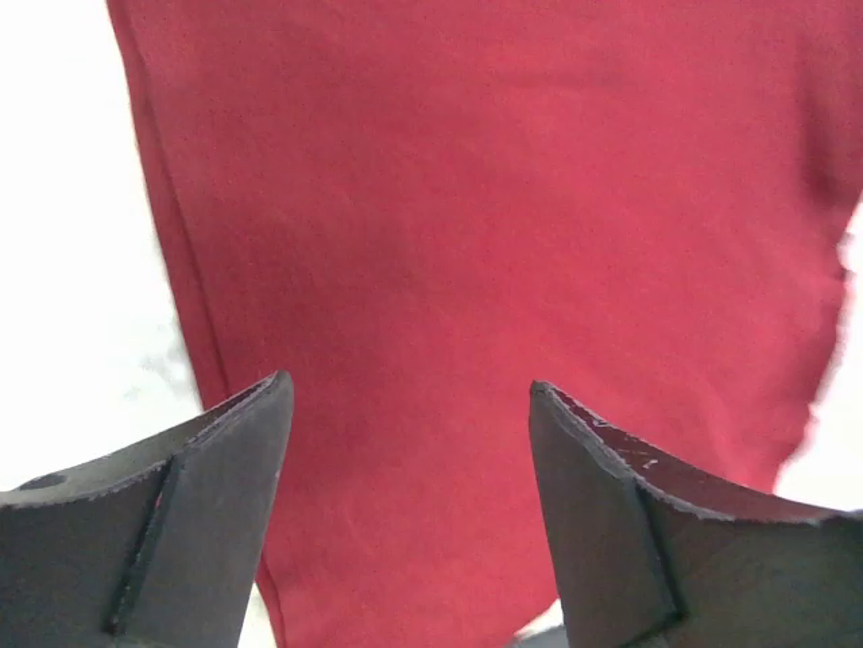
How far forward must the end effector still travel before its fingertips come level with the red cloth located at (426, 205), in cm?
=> 12.1
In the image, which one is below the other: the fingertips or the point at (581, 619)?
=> The point at (581, 619)
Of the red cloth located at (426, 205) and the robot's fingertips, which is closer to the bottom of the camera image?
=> The robot's fingertips
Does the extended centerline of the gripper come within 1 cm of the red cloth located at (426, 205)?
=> No
